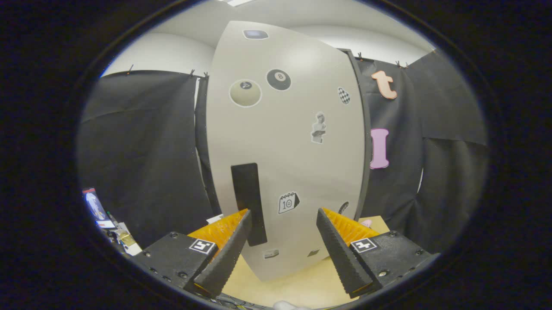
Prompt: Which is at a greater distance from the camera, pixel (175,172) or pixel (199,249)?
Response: pixel (175,172)

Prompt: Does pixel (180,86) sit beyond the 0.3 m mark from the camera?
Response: yes

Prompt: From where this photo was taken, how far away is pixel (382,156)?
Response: approximately 0.837 m

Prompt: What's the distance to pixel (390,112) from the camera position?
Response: approximately 0.736 m

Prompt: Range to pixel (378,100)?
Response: approximately 0.748 m

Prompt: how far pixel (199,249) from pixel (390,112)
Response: approximately 1.189 m

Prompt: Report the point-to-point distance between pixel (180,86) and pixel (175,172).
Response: approximately 0.791 m

